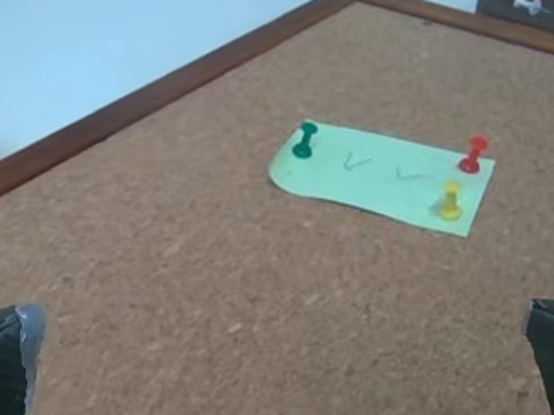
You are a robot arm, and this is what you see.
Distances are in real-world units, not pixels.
Q: Measure how far the spot at pixel <491, 403> and the spot at pixel <553, 293> are from each other. Round it.
A: 5cm
Q: Is the spot at pixel <491, 403> further away from the camera than the spot at pixel <472, 141>?
A: No
Q: Looking at this photo, is the spot at pixel <305, 392> or the spot at pixel <553, 293> farther from where the picture was taken?
A: The spot at pixel <553, 293>
Q: Distance of the spot at pixel <308, 350> from the lens? Round it.
A: 20cm
Q: How distant is the spot at pixel <97, 281> from the spot at pixel <259, 308>? Round it.
A: 5cm
Q: What distance separates the spot at pixel <259, 308> from the camera? Round it.
A: 21cm
Q: Find the real distance, not the image one, between the spot at pixel <472, 141> and the spot at pixel <308, 350>. Round it.
A: 11cm
